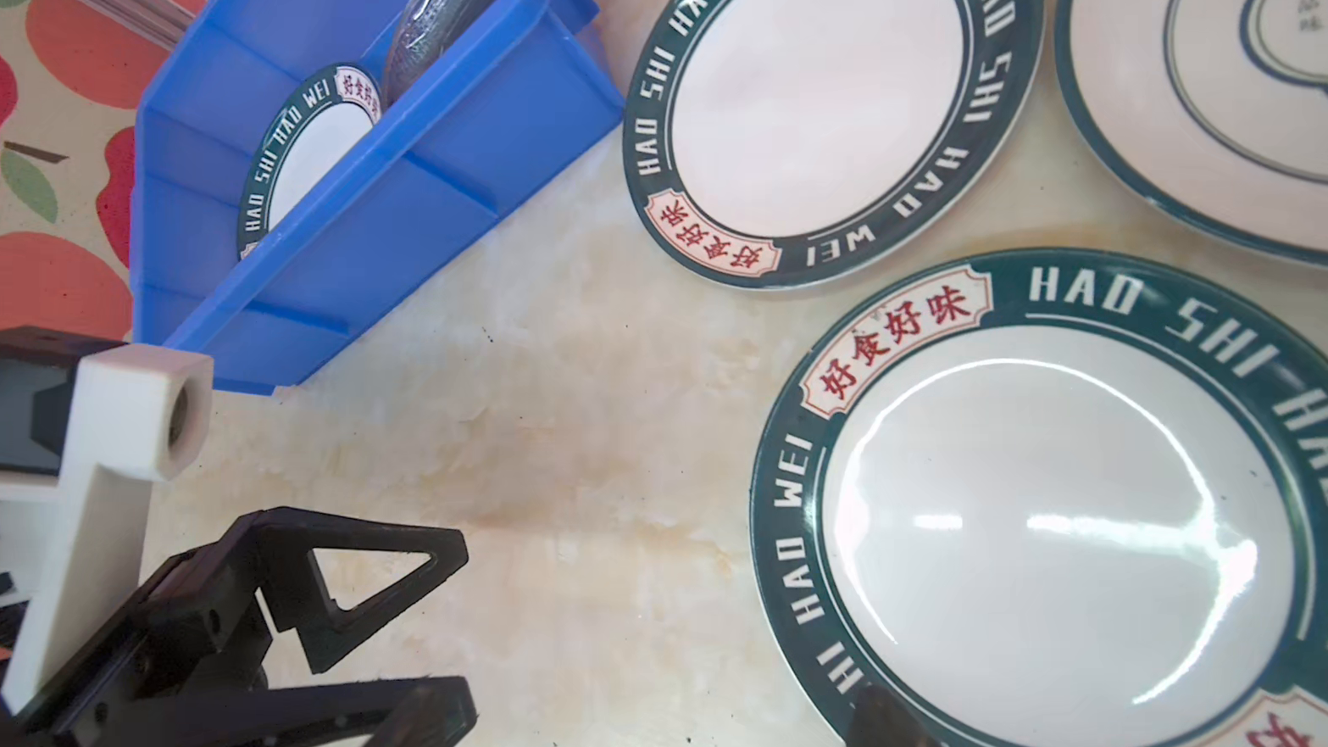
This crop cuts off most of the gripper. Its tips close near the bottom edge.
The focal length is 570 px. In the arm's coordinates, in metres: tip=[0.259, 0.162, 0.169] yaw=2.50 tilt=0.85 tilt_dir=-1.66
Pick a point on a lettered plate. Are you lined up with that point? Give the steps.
Lettered plate: at (1255, 30)
Going straight down, the gripper lands at: (840, 615)
Error right in the picture ≈ 0.146 m
Error up in the picture ≈ 0.176 m
Picture right, in the arm's axes = (cos(yaw), sin(yaw)) = (cos(2.50), sin(2.50)) = (-0.801, 0.598)
Picture up, in the arm's axes = (-sin(yaw), cos(yaw)) = (-0.598, -0.801)
Move = error right * picture right + error up * picture up = 0.146 * (-0.801, 0.598) + 0.176 * (-0.598, -0.801) = (-0.222, -0.054) m
Goal = tip + move = (0.259, 0.162) + (-0.222, -0.054) = (0.037, 0.108) m
Distance to move = sqrt((-0.222)^2 + (-0.054)^2) = 0.228 m
Lined up (within 0.02 m)? 0.228 >= 0.02, so no
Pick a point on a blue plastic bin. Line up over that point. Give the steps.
Blue plastic bin: at (514, 101)
Going straight down, the gripper lands at: (840, 615)
Error right in the picture ≈ -0.127 m
Error up in the picture ≈ 0.226 m
Picture right, in the arm's axes = (cos(yaw), sin(yaw)) = (cos(2.50), sin(2.50)) = (-0.801, 0.598)
Picture up, in the arm's axes = (-sin(yaw), cos(yaw)) = (-0.598, -0.801)
Move = error right * picture right + error up * picture up = -0.127 * (-0.801, 0.598) + 0.226 * (-0.598, -0.801) = (-0.033, -0.257) m
Goal = tip + move = (0.259, 0.162) + (-0.033, -0.257) = (0.226, -0.095) m
Distance to move = sqrt((-0.033)^2 + (-0.257)^2) = 0.259 m
Lined up before the move (within 0.02 m)? 0.259 >= 0.02, so no
